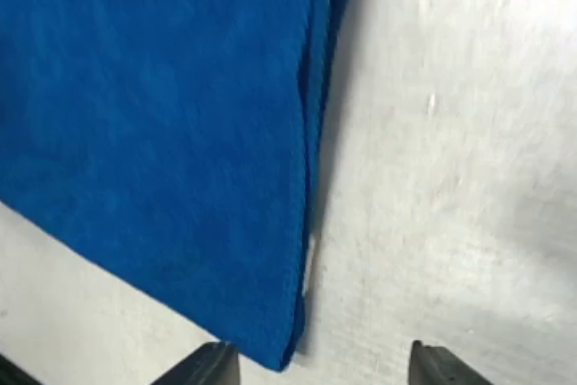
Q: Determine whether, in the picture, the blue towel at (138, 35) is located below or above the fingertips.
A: In the picture, the blue towel at (138, 35) is above the fingertips.
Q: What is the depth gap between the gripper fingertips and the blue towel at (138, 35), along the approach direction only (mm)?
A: It's 155 mm.
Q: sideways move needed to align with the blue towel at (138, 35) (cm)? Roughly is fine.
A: Around 7 cm left.
